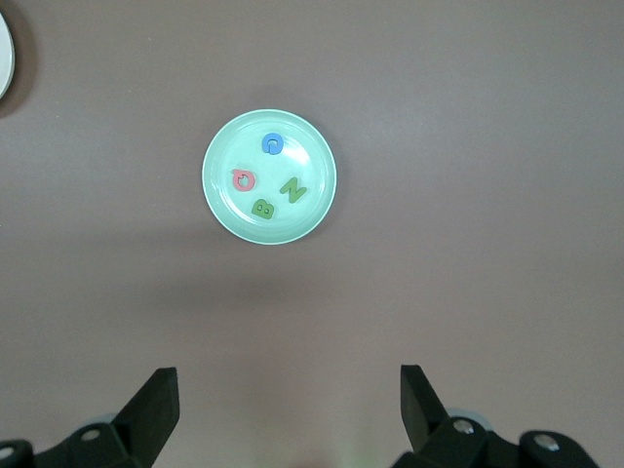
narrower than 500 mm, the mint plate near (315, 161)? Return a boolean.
True

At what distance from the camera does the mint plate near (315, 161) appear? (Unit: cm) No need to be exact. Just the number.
57

